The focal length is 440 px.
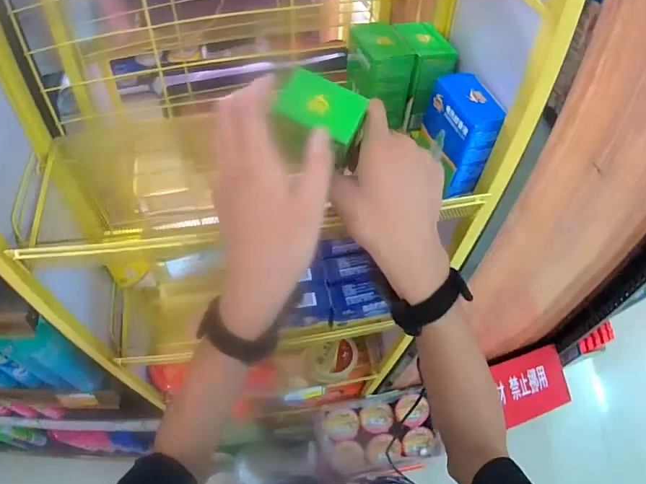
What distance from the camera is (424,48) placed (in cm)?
40.5

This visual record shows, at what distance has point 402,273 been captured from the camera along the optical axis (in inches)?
13.55

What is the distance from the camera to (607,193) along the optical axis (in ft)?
1.75

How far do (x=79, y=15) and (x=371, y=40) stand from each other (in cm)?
40.8

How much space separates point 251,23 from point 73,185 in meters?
0.33

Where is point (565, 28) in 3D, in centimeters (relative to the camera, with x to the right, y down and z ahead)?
(17.9, -14.0, 25.4)

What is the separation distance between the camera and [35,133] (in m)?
0.41

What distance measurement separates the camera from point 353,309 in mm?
639

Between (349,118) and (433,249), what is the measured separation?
126 millimetres

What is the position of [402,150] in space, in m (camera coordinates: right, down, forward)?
(0.066, -0.073, 0.353)

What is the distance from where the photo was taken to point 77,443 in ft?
3.71

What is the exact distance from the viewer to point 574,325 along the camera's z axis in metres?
1.05

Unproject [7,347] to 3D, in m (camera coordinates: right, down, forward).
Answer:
(-0.490, 0.196, 0.564)

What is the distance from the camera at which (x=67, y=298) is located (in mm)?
494

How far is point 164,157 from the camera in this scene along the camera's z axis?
87.0 centimetres
